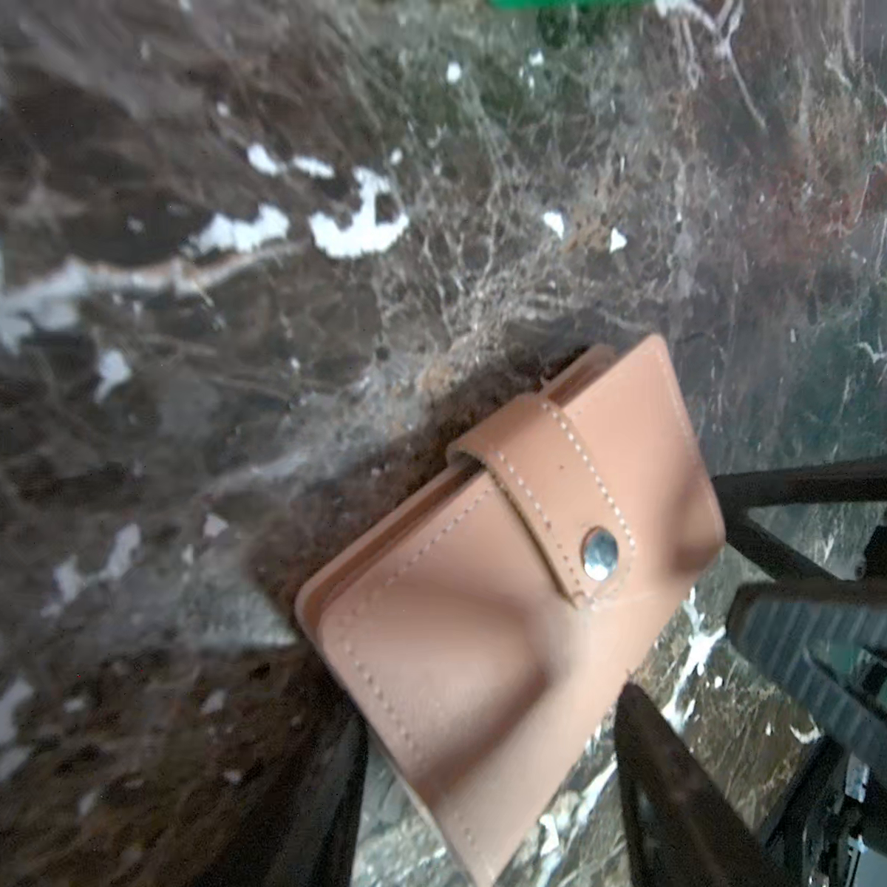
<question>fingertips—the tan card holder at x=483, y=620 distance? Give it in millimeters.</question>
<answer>19 millimeters away.</answer>
